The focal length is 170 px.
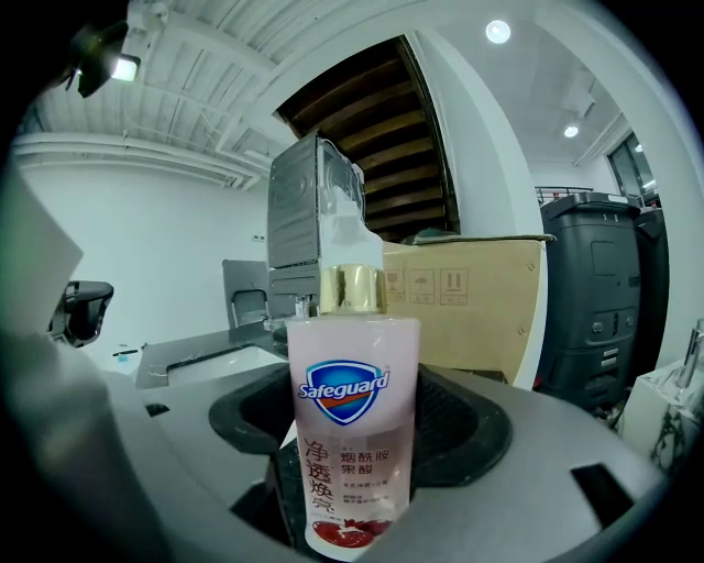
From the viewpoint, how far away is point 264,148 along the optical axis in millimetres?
1565

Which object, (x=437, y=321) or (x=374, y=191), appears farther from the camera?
(x=374, y=191)

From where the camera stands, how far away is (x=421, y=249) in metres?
0.288

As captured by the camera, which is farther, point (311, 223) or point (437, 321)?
point (311, 223)

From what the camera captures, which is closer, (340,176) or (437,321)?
(437,321)

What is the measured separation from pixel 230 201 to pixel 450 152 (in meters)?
2.862

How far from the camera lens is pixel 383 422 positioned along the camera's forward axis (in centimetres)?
6.1

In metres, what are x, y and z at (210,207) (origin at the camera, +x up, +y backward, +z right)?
(1.009, -1.686, -1.944)

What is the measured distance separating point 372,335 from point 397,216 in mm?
2373

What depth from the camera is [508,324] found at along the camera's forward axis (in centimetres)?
23.2

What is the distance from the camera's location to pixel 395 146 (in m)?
1.377

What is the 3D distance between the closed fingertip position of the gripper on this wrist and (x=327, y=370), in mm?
49

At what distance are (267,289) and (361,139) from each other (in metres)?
2.232

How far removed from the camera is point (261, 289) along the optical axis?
7.124 feet

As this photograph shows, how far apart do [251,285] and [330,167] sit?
189.9 centimetres

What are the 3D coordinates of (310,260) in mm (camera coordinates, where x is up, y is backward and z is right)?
(116, -829, -232)

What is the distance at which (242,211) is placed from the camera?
210.7 cm

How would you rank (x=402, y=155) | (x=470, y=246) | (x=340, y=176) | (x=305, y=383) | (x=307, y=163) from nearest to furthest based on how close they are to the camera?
(x=305, y=383)
(x=470, y=246)
(x=307, y=163)
(x=340, y=176)
(x=402, y=155)

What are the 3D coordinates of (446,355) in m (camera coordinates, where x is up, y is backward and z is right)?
(-0.152, -0.305, 0.187)

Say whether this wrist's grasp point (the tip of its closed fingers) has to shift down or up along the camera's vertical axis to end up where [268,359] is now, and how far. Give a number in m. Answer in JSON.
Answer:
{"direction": "down", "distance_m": 0.190}

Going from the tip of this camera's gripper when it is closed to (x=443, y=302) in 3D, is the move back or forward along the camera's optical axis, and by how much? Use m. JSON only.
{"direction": "forward", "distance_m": 0.181}

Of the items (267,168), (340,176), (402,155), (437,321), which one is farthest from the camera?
(267,168)

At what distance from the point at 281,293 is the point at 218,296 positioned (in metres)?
1.556

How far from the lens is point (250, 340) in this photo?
1.762ft

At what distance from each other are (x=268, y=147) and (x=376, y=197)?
5.031 feet

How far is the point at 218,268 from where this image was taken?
71.21 inches

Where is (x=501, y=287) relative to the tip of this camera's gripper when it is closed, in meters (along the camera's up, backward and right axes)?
(0.045, -0.123, 0.254)
